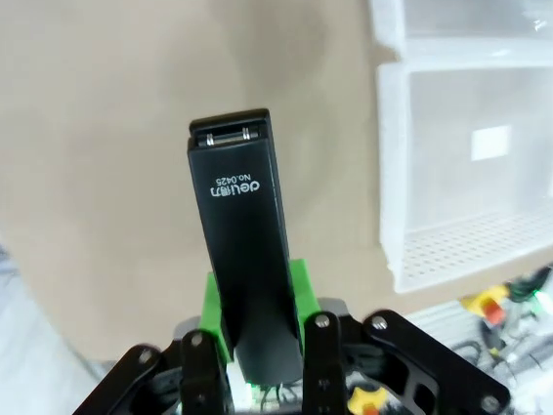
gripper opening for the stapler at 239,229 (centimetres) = 2.7
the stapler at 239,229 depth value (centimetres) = 11.7
